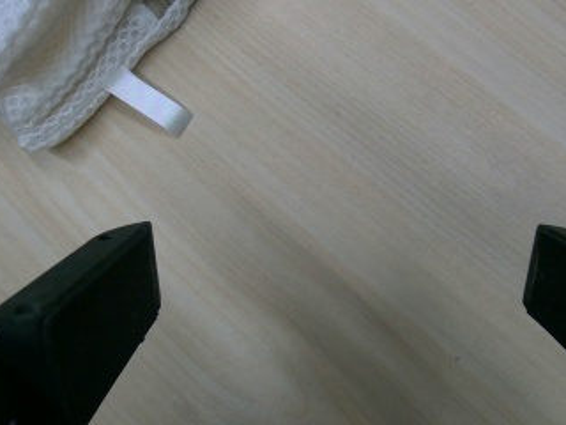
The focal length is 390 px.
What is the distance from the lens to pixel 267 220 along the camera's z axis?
0.141 meters

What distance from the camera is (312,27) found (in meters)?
0.145

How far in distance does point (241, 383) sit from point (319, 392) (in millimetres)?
28

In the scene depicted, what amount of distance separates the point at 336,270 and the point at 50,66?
12.1cm

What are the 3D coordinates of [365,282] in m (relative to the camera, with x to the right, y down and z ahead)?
(0.029, 0.025, 0.134)

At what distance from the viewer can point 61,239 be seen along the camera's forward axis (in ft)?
0.494

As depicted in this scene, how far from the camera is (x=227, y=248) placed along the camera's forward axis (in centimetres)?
14.2

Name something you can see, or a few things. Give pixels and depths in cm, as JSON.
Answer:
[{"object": "small white loop tag", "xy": [149, 103], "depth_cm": 14.7}]

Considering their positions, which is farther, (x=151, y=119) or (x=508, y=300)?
(x=151, y=119)

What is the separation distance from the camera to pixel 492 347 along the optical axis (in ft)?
0.415

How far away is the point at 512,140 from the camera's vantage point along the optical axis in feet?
0.431

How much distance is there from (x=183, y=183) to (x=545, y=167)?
0.430 feet

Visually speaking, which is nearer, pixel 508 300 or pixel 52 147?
pixel 508 300

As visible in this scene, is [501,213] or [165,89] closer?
[501,213]

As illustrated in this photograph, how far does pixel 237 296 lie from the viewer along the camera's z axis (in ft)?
0.459

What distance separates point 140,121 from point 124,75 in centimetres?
1.7

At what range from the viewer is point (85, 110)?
146 mm

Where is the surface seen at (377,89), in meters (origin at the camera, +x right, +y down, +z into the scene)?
(0.035, -0.045, 0.140)
